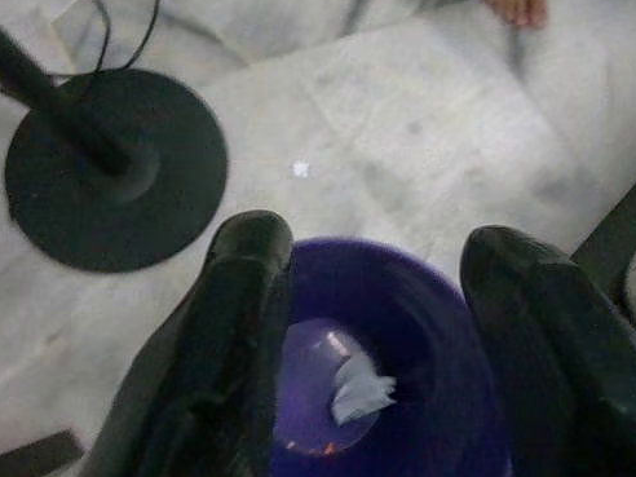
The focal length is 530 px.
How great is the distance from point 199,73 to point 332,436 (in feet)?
1.752

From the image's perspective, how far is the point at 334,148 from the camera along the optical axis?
750mm

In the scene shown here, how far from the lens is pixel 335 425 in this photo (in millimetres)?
677

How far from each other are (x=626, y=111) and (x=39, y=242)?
2.894ft

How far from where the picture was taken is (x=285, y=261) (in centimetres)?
9.1

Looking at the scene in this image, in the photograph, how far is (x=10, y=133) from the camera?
2.415ft

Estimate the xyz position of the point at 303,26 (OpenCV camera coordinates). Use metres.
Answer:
(-0.023, -0.323, 0.785)

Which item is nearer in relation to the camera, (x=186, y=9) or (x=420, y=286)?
(x=420, y=286)

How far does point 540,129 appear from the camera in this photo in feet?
2.556

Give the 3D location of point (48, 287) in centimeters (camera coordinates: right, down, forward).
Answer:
(-34.9, 6.3, 70.2)

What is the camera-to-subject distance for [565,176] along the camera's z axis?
2.521 ft

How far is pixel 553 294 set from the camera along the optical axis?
68 millimetres

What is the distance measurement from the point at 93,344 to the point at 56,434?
0.109m

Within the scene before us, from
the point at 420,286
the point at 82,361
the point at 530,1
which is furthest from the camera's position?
the point at 530,1

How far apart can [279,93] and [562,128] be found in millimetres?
436

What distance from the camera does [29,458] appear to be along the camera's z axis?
572 mm

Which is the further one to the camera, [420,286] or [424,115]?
[424,115]

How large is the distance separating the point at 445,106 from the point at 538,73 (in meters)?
0.171

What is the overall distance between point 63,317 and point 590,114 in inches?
32.10

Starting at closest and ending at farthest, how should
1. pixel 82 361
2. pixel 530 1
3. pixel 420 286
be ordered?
pixel 420 286, pixel 82 361, pixel 530 1

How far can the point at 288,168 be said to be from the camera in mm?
742

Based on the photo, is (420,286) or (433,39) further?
(433,39)

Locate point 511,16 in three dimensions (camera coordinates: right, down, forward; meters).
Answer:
(0.306, -0.353, 0.799)
